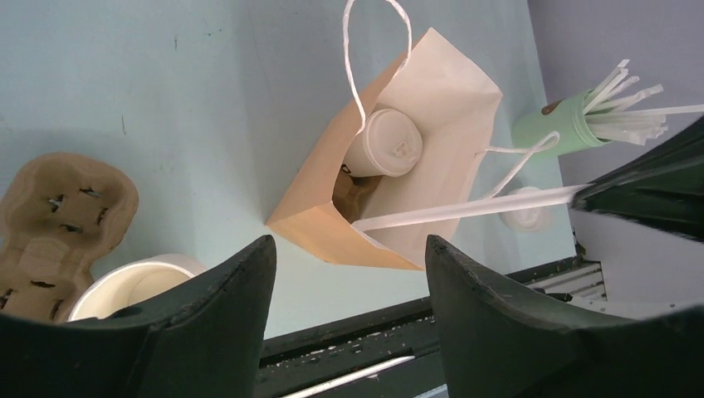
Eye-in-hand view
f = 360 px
From the jaws, how far left or right is the white lid @ (392, 136)?
(A) right 5.3 cm (B) left 5.3 cm
Answer: A
side-to-side offset of the paper bag @ (441, 90) from fingertips
(A) left 10.4 cm (B) right 10.4 cm
Answer: B
Along the gripper's pointing direction, would the paper bag @ (441, 90) lie beyond a 50 cm advance?
(A) No (B) Yes
Answer: A
Robot, how far forward along the gripper's axis is the white lid @ (392, 136) from your fingertips?
(A) 5.9 cm (B) 28.0 cm (C) 12.9 cm
Answer: B
